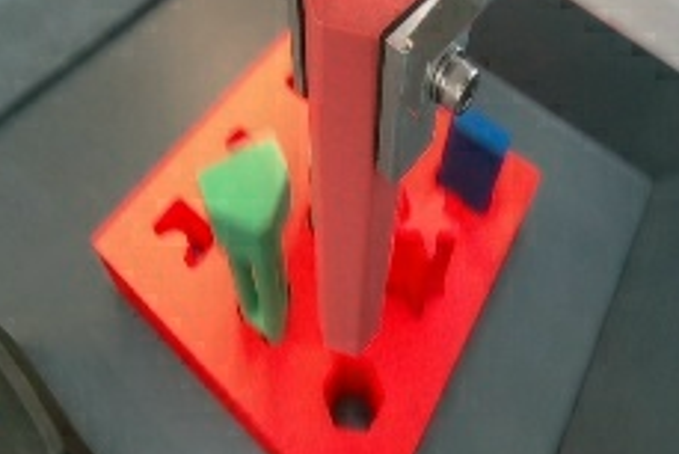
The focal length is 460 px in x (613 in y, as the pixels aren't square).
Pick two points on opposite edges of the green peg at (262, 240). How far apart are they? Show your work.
True size ≈ 9.3 cm
Edge pixels: (235, 151), (287, 319)
Size in the image = sqrt((287 - 235)^2 + (319 - 151)^2) = 176 px
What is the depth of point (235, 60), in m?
0.467
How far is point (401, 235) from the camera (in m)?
0.263
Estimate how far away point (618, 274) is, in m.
0.365
